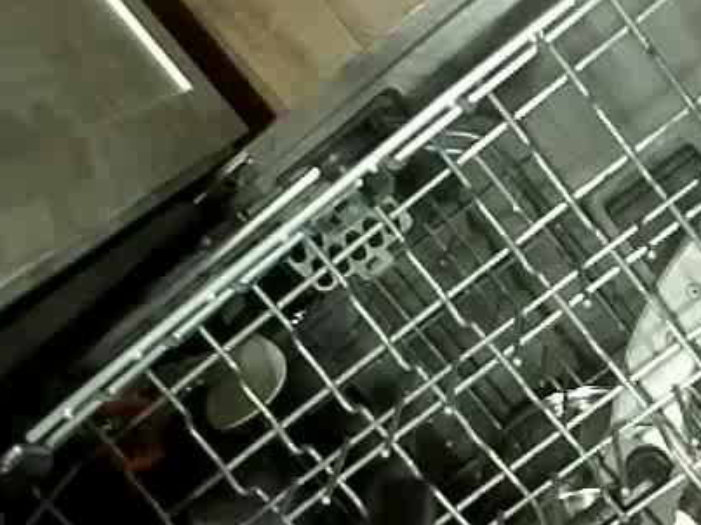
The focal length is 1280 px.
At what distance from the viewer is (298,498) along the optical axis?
0.81 meters

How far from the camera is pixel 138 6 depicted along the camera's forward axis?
1.22 metres

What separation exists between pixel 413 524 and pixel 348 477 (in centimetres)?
64.8

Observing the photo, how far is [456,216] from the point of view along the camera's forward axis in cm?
112.4

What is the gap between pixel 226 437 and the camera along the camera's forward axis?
0.85 metres

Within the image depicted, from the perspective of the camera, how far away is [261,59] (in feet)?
4.29

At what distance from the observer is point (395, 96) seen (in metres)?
1.08

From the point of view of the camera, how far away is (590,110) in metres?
1.08

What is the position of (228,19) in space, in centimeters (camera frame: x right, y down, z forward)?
(-11.2, -23.2, 130.3)

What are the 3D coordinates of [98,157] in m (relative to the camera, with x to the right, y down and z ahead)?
(-0.168, -0.069, 0.920)

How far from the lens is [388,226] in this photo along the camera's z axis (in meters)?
0.92

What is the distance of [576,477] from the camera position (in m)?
0.74

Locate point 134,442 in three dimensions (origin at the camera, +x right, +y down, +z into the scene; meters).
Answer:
(-0.136, 0.117, 0.840)
